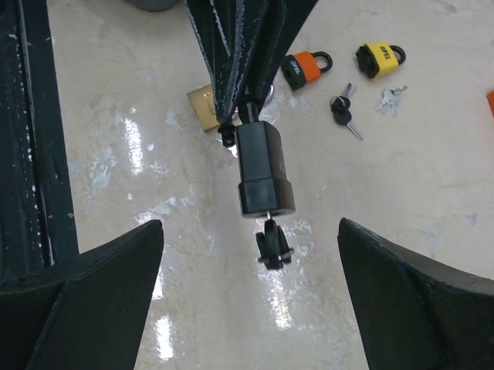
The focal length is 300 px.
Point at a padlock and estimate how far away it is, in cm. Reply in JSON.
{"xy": [301, 69], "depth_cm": 40.6}
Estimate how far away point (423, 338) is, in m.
0.076
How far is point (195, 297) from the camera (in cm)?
37.6
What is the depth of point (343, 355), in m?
0.378
